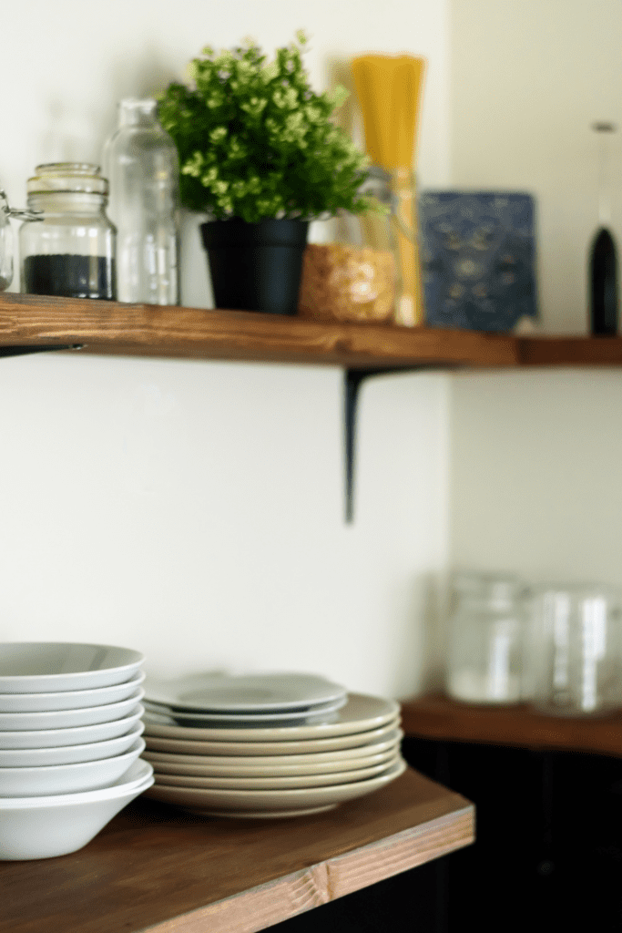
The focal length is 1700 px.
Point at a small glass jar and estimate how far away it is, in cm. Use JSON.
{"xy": [486, 638], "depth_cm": 230.0}
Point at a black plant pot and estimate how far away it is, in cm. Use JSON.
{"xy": [256, 263], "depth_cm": 183.2}
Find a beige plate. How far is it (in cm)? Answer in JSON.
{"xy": [272, 797], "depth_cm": 171.5}
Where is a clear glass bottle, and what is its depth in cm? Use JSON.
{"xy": [145, 205], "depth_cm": 182.6}
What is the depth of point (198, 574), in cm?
201.3
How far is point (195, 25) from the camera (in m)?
2.004
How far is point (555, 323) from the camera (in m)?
2.344
